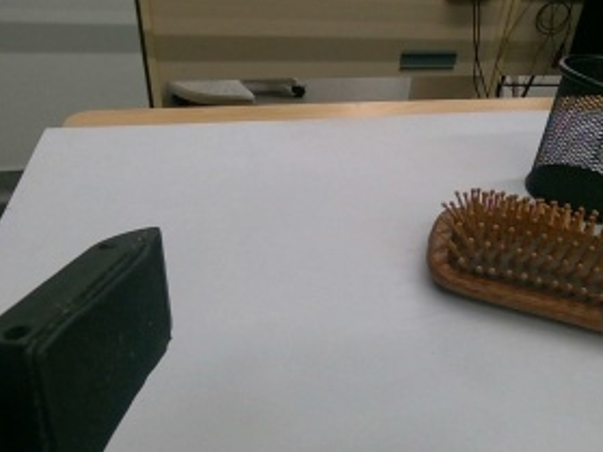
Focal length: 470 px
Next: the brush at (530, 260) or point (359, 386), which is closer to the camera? point (359, 386)
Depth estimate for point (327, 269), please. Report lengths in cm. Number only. 27.2
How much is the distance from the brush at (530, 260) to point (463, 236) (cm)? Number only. 3.8
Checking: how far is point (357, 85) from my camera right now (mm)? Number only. 2141
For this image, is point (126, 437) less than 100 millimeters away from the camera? No.
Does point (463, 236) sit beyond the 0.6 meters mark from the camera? No.
